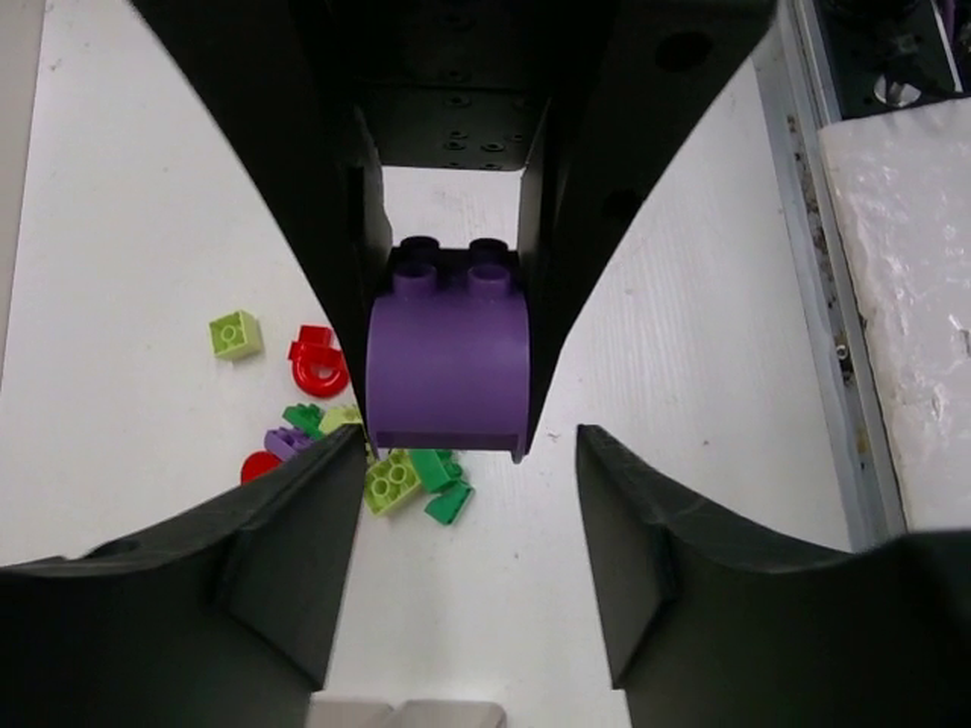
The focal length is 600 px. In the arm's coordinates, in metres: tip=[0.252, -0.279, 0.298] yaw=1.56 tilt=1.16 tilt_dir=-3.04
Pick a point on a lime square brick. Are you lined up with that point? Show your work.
Lime square brick: at (234, 334)
Where the gripper would land if it went straight down: (466, 437)
Error right in the image ≈ -0.275 m
Error up in the image ≈ 0.131 m
Image right, in the arm's axes = (cos(yaw), sin(yaw)) = (cos(1.56), sin(1.56)) = (0.011, 1.000)
Image up, in the arm's axes = (-sin(yaw), cos(yaw)) = (-1.000, 0.011)
Move = error right × image right + error up × image up = -0.275 × (0.011, 1.000) + 0.131 × (-1.000, 0.011) = (-0.134, -0.274) m
New position = tip + move = (0.252, -0.279) + (-0.134, -0.274) = (0.118, -0.553) m
Distance to move = √((-0.134)² + (-0.274)²) = 0.305 m
Lined up (within 0.02 m)? 0.305 ≥ 0.02, so no
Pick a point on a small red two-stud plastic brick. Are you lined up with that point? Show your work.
Small red two-stud plastic brick: at (322, 375)
Where the gripper would land if it went straight down: (466, 437)
Error right in the image ≈ -0.203 m
Error up in the image ≈ 0.096 m
Image right, in the arm's axes = (cos(yaw), sin(yaw)) = (cos(1.56), sin(1.56)) = (0.011, 1.000)
Image up, in the arm's axes = (-sin(yaw), cos(yaw)) = (-1.000, 0.011)
Move = error right × image right + error up × image up = -0.203 × (0.011, 1.000) + 0.096 × (-1.000, 0.011) = (-0.098, -0.202) m
New position = tip + move = (0.252, -0.279) + (-0.098, -0.202) = (0.154, -0.481) m
Distance to move = √((-0.098)² + (-0.202)²) = 0.225 m
Lined up (within 0.02 m)? 0.225 ≥ 0.02, so no
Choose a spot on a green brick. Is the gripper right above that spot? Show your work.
Green brick: at (392, 484)
Where the gripper would land if it went straight down: (466, 437)
Error right in the image ≈ -0.135 m
Error up in the image ≈ 0.008 m (measured parallel to the ground, though from here the point appears below the landing spot)
Image right, in the arm's axes = (cos(yaw), sin(yaw)) = (cos(1.56), sin(1.56)) = (0.011, 1.000)
Image up, in the arm's axes = (-sin(yaw), cos(yaw)) = (-1.000, 0.011)
Move = error right × image right + error up × image up = -0.135 × (0.011, 1.000) + 0.008 × (-1.000, 0.011) = (-0.009, -0.135) m
New position = tip + move = (0.252, -0.279) + (-0.009, -0.135) = (0.243, -0.414) m
Distance to move = √((-0.009)² + (-0.135)²) = 0.135 m
Lined up (within 0.02 m)? 0.135 ≥ 0.02, so no
